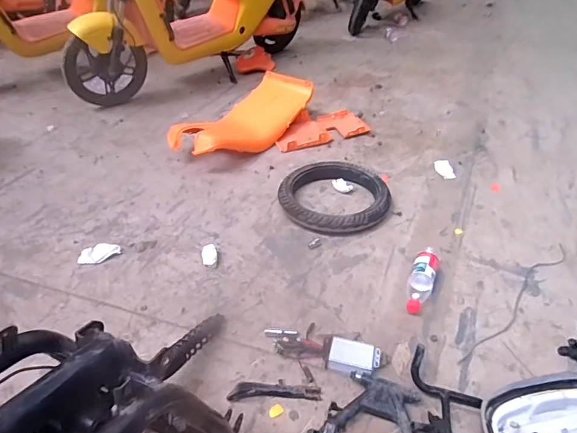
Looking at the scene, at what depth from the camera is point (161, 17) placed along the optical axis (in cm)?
188.6

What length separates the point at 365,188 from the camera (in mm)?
1484

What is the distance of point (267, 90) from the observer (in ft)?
5.95

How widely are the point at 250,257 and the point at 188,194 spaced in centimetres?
41.2

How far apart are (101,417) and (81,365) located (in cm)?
6.1

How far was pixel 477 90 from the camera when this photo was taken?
2.17 meters

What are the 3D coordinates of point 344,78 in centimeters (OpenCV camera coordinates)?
(31.3, -76.4, 232.2)

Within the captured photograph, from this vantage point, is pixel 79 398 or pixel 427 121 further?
pixel 427 121

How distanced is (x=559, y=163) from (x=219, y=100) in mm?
1564

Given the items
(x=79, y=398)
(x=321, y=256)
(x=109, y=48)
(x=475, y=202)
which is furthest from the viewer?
(x=109, y=48)

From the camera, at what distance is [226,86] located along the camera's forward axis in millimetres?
2260

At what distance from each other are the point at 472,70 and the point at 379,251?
1.65 metres

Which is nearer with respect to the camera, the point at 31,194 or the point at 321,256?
the point at 321,256

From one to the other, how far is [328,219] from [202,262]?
40.6 cm

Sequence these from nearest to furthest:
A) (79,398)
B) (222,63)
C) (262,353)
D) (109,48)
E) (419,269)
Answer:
(79,398) < (262,353) < (419,269) < (109,48) < (222,63)

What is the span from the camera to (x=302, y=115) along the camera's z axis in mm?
1852

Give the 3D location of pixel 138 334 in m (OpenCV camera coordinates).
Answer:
(-0.373, 0.294, 1.030)

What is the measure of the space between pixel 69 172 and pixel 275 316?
3.670 feet

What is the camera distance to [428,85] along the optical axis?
2.25 metres

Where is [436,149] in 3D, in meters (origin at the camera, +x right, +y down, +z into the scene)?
(0.616, -0.276, 1.736)

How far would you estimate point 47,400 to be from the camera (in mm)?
430

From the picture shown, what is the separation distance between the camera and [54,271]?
122.2cm

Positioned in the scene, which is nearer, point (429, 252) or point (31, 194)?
point (429, 252)
